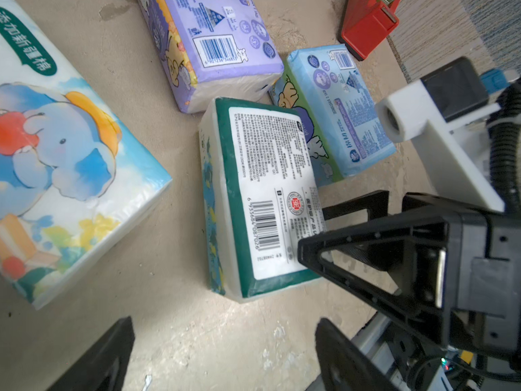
<question>Per the end effector's camera, does it need to go up or down to point at the red tape dispenser?</question>
<answer>up</answer>
<question>Does the red tape dispenser lie left or right of the jaws?</question>
<answer>right</answer>
<question>would 20 cm of forward travel leave the gripper short of the red tape dispenser</question>
<answer>yes</answer>
